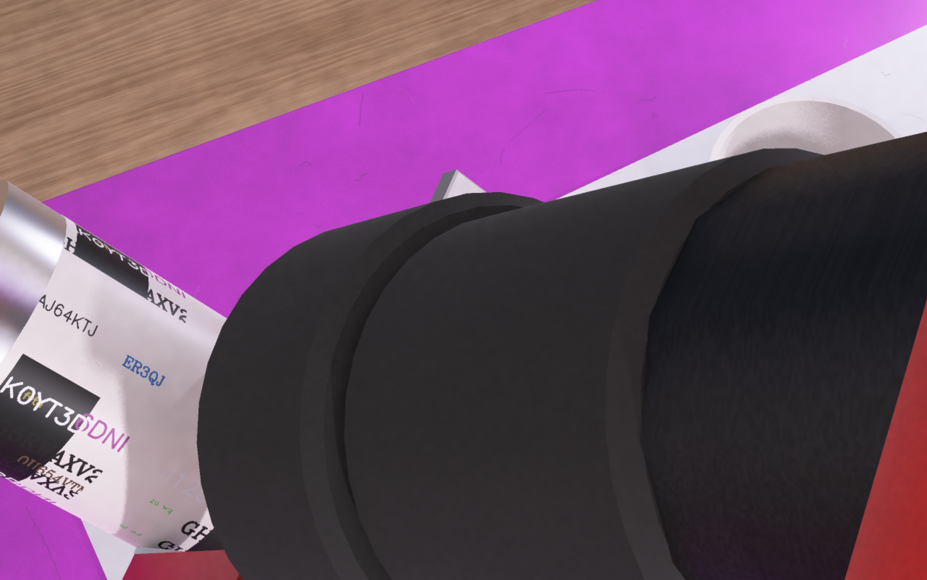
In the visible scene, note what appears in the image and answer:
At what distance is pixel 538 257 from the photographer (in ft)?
0.650

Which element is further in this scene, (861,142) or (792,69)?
(792,69)

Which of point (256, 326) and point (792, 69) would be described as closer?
point (256, 326)

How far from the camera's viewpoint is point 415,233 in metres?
0.239

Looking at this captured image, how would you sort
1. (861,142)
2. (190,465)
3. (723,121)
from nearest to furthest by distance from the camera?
(190,465), (861,142), (723,121)

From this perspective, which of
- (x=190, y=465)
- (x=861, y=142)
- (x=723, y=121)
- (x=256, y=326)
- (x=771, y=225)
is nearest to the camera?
(x=771, y=225)

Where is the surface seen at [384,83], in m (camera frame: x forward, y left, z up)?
(0.713, 0.039, 0.103)

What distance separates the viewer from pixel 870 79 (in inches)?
28.02

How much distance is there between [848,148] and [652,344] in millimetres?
469

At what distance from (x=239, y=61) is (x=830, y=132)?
1.276 m

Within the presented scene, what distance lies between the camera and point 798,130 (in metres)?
0.616

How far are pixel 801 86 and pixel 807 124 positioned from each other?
103 millimetres

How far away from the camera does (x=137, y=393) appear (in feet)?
1.036

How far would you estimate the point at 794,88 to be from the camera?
70.9 centimetres

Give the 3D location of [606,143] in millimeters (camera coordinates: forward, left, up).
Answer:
(695, -69, 71)

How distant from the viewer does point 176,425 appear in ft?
1.051

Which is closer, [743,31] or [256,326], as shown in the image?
[256,326]

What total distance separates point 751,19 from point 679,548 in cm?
59.7

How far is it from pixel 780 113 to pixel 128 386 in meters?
0.371

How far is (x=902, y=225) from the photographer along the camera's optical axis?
15.0 centimetres

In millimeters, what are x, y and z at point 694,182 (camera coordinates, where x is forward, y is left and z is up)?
(186, -30, 14)

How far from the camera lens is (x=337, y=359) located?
0.228m
